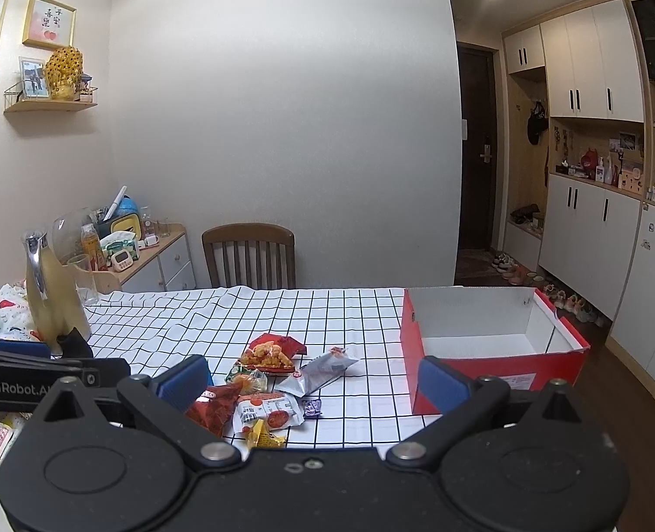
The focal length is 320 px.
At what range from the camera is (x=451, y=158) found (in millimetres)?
1339

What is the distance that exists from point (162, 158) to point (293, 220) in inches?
27.06

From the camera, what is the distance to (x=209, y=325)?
2.222 feet

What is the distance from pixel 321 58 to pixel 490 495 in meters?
1.466

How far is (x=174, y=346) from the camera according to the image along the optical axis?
0.599 meters

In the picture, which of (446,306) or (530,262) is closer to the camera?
(446,306)

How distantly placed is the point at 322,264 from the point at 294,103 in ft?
2.416

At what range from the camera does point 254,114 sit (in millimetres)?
1256

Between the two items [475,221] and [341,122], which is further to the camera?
[475,221]

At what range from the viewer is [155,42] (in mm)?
1086

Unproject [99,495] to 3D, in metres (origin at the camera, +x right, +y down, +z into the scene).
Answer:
(-0.038, 0.038, 0.033)

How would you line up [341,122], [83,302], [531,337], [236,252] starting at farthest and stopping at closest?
[236,252] > [341,122] > [83,302] > [531,337]

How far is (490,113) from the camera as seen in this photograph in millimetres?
2693

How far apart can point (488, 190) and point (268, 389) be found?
318.3 centimetres

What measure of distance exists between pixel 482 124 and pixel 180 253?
2.930 m

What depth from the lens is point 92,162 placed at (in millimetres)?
1109

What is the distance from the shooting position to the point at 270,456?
0.054 metres

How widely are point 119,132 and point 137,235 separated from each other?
0.559 m

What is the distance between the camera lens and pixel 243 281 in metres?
1.491

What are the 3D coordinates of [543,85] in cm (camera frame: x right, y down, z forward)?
(207.5, -175.0, 222.8)

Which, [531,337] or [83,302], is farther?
[83,302]

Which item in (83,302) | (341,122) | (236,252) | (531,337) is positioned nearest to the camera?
(531,337)

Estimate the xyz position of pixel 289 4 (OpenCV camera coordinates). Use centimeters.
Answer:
(-15.2, -115.4, 107.1)
